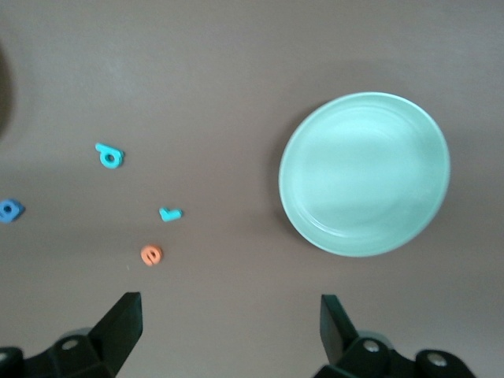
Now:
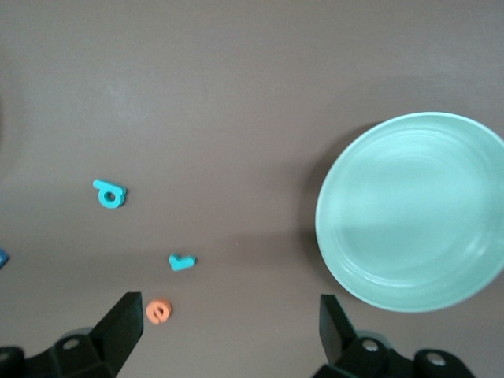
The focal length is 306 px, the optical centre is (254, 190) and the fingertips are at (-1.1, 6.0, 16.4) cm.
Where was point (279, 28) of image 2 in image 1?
[252, 17]
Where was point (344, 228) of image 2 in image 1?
[304, 190]
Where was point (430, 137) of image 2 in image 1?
[376, 113]
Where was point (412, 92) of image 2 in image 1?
[362, 74]
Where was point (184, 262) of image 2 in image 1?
[172, 214]
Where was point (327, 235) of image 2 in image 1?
[289, 195]
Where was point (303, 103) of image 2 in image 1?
[272, 81]
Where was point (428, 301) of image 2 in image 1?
[374, 247]
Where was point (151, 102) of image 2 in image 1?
[144, 78]
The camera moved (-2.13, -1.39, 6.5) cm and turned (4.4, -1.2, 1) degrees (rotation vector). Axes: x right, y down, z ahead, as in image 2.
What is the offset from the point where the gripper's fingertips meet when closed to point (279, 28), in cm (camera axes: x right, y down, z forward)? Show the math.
Same point in image 1: (252, 17)
Lens distortion: small
Without the rotation = (252, 17) rotated by (-4.4, 1.2, -1) degrees = (256, 47)
Parallax in x = 256 - 279 = -23 px
Pixels from centre = 256 - 254 = 2 px
Depth = (focal length · move right - pixels from centre · move ahead) / parallax = (306 · (-2.13) - 2 · 6.5) / (-23) = (-651.78 - 13) / (-23) = -664.78 / (-23) = 28.9 cm
Right of the camera ≈ 2.5 cm
Down from the camera ≈ -15.4 cm
Offset = (right, down, depth) - fingertips = (2.5, -15.4, 28.9) - (-1.1, 6.0, 16.4) = (3.6, -21.4, 12.5) cm
Between the fingers? no
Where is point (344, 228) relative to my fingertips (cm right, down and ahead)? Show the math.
Same point in image 1: (304, 190)
Lens distortion: small
Without the rotation = (304, 190) rotated by (-4.4, 1.2, -1) degrees = (311, 213)
Parallax in x = 311 - 344 = -33 px
Pixels from centre = 311 - 254 = 57 px
Depth = (focal length · move right - pixels from centre · move ahead) / parallax = (306 · (-2.13) - 57 · 6.5) / (-33) = (-651.78 - 370.5) / (-33) = -1022.28 / (-33) = 31.0 cm
Right of the camera = (x - centre x) · depth / focal length = (344 - 254) · 31.0 / 306 = 9.1 cm
Down from the camera = (y - centre y) · depth / focal length = (228 - 190) · 31.0 / 306 = 3.8 cm
Offset = (right, down, depth) - fingertips = (9.1, 3.8, 31.0) - (-1.1, 6.0, 16.4) = (10.2, -2.2, 14.6) cm
Between the fingers? no
